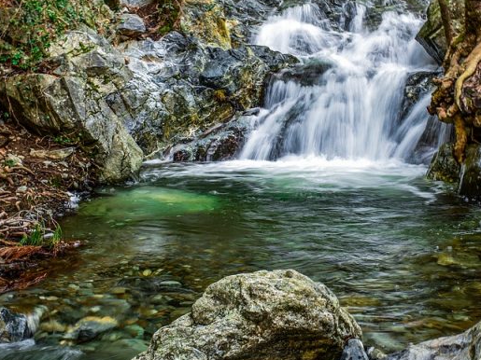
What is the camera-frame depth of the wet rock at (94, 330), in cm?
458.6
